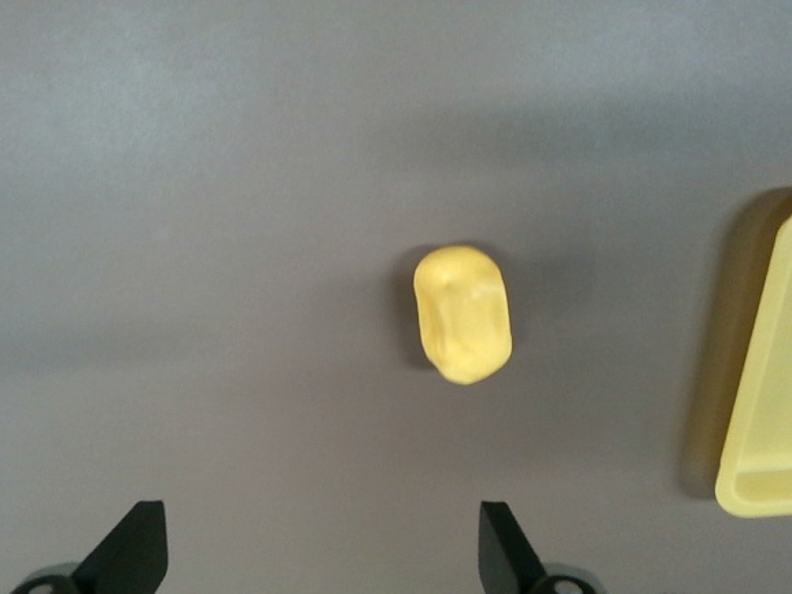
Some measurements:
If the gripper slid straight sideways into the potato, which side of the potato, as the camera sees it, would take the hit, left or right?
left
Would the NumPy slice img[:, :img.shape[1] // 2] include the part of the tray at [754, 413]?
no
